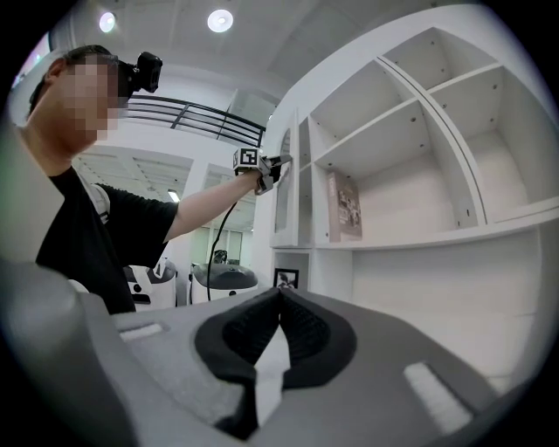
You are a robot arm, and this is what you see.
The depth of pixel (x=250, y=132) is 2315 mm.
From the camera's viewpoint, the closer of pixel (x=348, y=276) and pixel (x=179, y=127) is pixel (x=348, y=276).
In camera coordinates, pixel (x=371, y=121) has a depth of 269 mm.
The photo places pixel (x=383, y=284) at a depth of 390 mm.
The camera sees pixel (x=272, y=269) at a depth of 621 mm.
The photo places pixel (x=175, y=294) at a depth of 795 mm.
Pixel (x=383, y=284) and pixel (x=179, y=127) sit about 3047 mm from each other.
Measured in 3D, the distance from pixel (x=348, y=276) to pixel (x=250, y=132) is 2879 mm.
